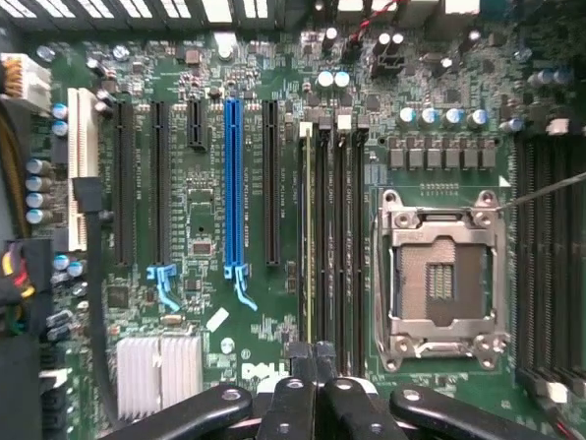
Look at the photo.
Input: Range to the spot at (x=43, y=109)? [inches]
Output: 8.3 inches
Input: What's the distance from my viewpoint to the spot at (x=62, y=58)? [inches]
Output: 8.5 inches
Input: For this image, determine the depth of the motherboard seen at (x=202, y=215). [inches]
Output: 8.5 inches
